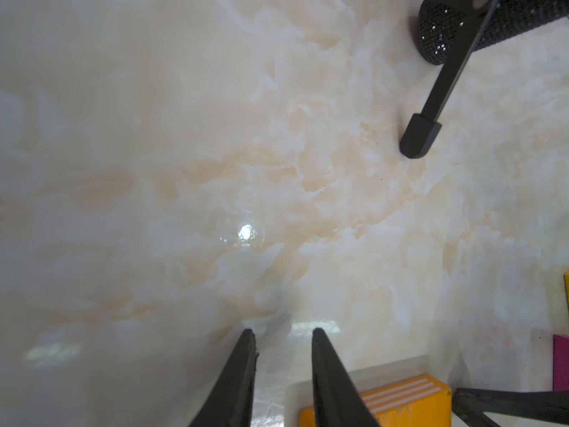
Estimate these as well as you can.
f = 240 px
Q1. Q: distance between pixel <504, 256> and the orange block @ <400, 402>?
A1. approx 14.3 cm

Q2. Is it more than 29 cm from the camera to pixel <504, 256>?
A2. No.

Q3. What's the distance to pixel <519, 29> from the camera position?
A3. Roughly 11.9 cm.

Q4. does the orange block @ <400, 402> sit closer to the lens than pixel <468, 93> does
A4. Yes.

